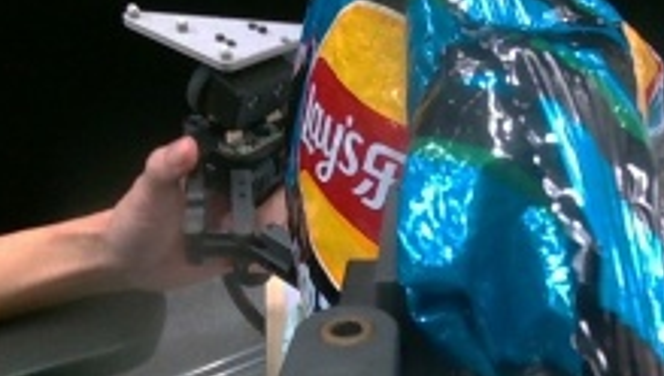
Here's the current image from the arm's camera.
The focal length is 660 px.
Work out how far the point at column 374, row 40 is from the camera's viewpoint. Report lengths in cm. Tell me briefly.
Depth: 12.5 cm.
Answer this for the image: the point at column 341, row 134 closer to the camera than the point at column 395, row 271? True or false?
False
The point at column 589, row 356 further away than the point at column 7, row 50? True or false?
False
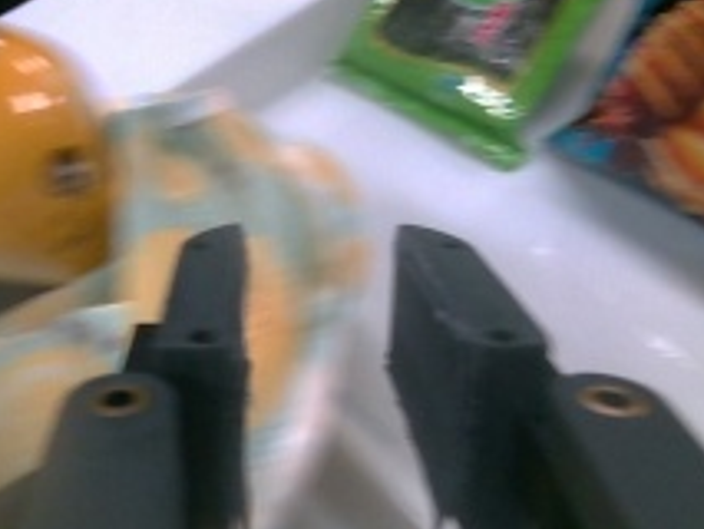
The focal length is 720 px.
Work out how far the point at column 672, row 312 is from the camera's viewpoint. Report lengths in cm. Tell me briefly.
Depth: 22.9 cm.
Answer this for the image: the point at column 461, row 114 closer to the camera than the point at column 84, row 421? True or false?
False
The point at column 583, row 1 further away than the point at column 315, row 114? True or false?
False
